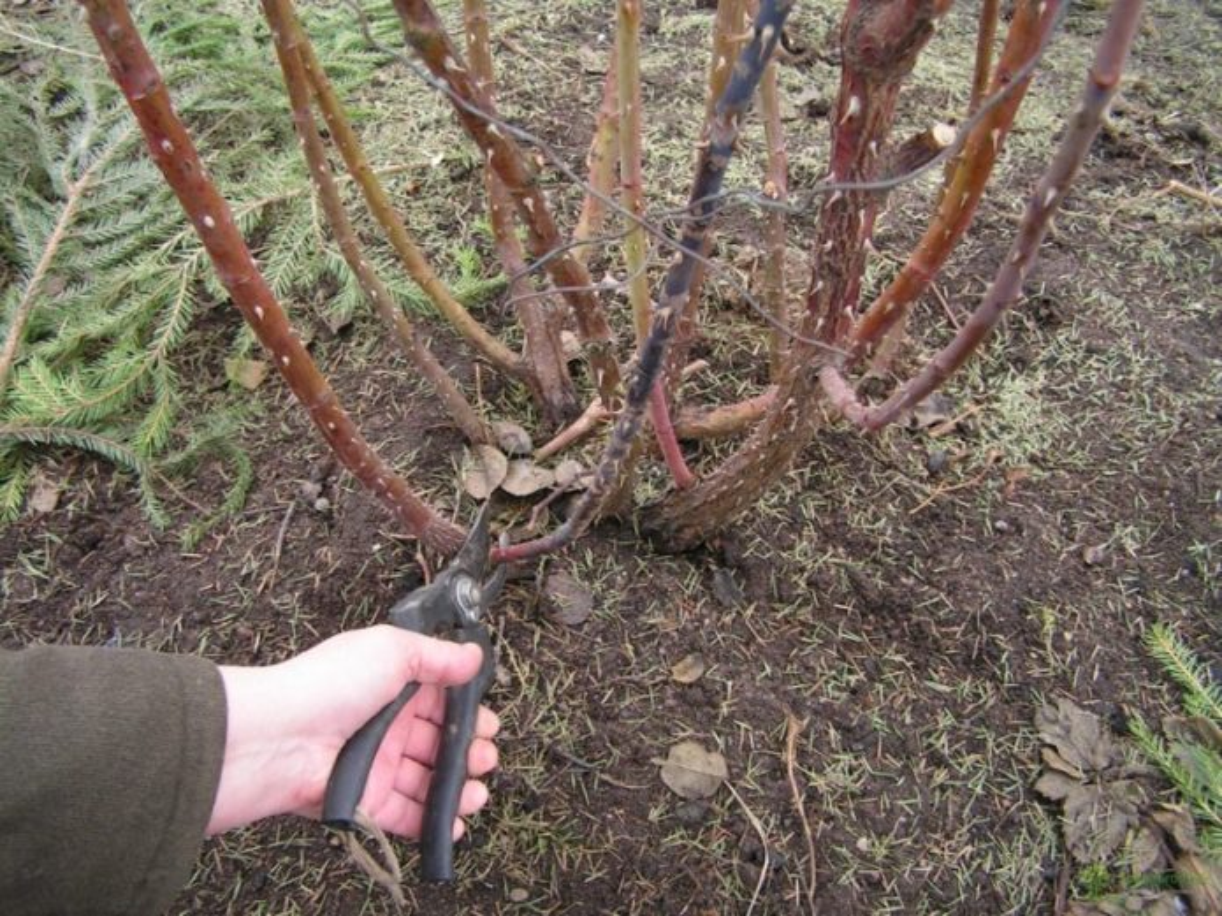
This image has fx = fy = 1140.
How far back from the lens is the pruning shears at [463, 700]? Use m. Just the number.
0.619
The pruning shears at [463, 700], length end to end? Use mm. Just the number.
200
